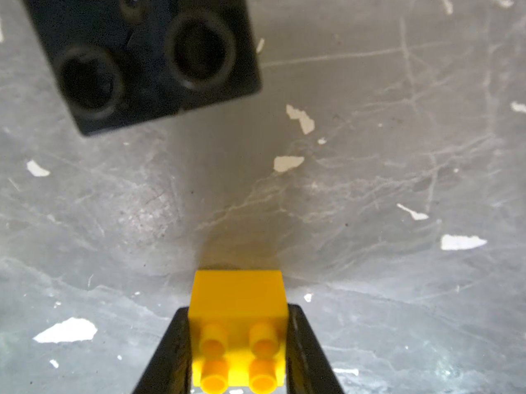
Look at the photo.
how wide would u say the yellow brick is
Give it in millimeters. Leave out the unit.

28

From this vantage point, how far off is the yellow brick? Give it in millimeters. Leave out the unit.

87

